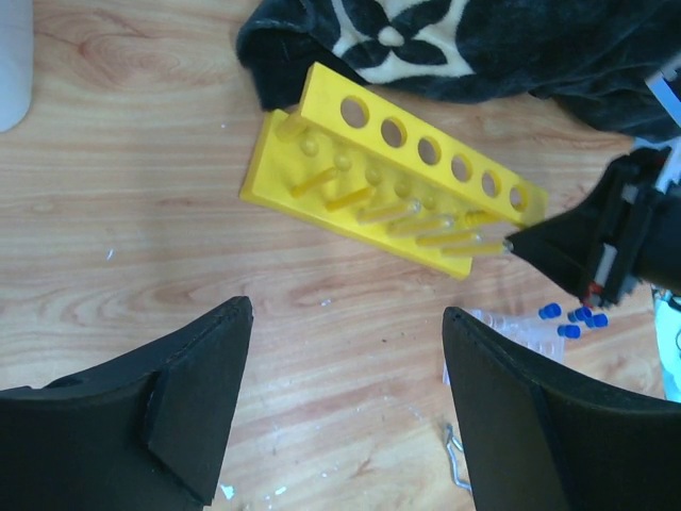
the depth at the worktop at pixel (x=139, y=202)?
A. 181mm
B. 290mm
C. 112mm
B.

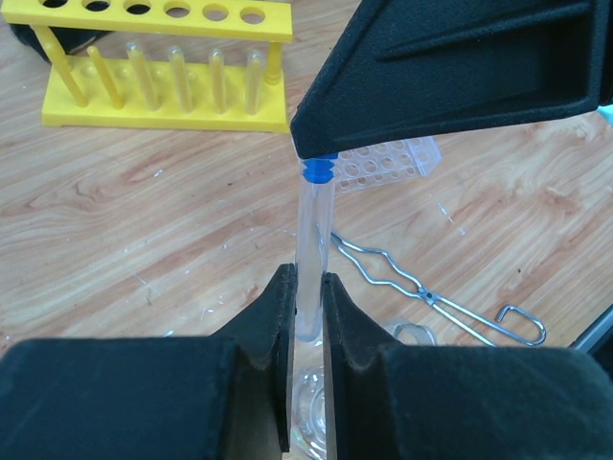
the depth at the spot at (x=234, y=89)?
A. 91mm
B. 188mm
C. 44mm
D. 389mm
D.

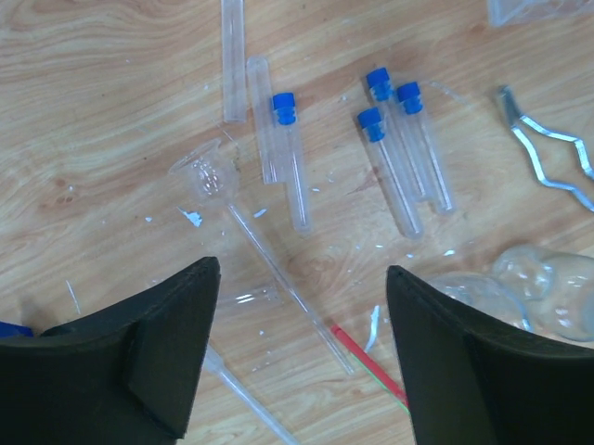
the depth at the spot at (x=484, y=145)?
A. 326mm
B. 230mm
B.

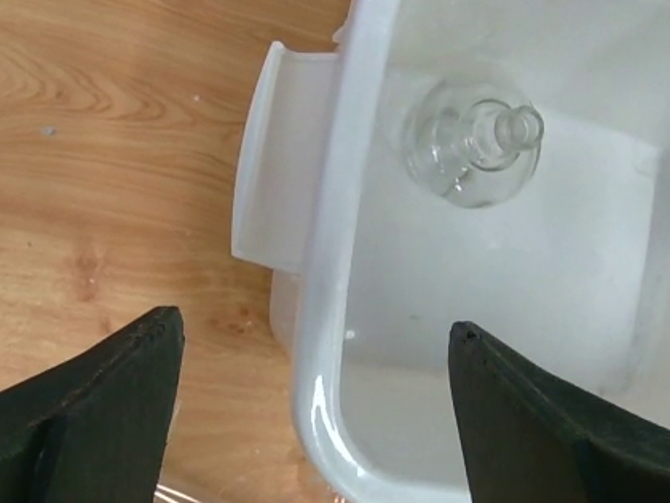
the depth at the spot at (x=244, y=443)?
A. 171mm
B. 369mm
B.

